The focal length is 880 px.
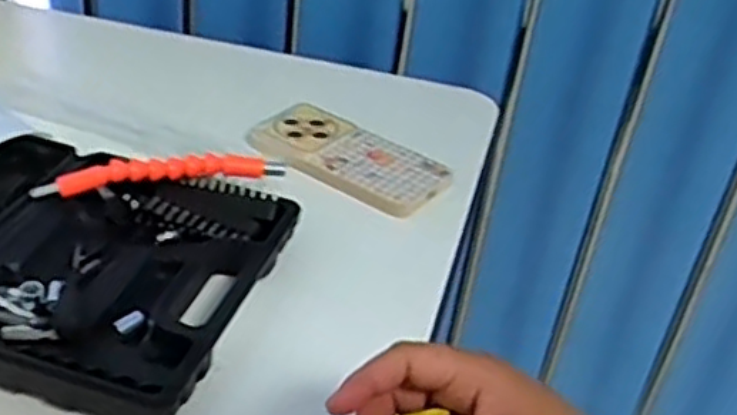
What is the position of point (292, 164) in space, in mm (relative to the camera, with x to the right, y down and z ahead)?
(-60, -34, 691)

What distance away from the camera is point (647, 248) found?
1541 millimetres

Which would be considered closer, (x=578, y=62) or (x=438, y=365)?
(x=438, y=365)

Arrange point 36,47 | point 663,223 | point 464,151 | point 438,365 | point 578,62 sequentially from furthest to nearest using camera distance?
point 663,223 → point 578,62 → point 36,47 → point 464,151 → point 438,365

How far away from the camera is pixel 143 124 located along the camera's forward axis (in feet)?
3.372

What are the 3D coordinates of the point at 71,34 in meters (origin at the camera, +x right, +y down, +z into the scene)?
(-0.334, -0.195, 0.971)

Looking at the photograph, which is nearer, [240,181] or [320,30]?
[240,181]

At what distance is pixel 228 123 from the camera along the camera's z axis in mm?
990

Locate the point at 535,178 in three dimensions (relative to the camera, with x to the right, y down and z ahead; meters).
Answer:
(0.261, -0.044, 1.421)

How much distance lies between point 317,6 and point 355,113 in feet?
0.496

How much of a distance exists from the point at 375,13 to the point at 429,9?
6.0 cm

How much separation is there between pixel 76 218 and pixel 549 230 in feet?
3.451

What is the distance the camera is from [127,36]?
37.46 inches

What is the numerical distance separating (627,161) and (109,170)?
1068 mm

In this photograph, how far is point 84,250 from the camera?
0.566m

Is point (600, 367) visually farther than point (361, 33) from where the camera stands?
Yes

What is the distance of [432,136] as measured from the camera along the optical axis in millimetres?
903

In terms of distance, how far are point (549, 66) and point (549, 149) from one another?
0.480ft

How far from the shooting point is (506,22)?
3.298 feet

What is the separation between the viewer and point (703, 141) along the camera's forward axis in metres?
1.432

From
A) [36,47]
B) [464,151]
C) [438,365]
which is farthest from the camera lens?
[36,47]

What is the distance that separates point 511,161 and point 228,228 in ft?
2.845

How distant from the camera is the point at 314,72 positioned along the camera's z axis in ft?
2.914
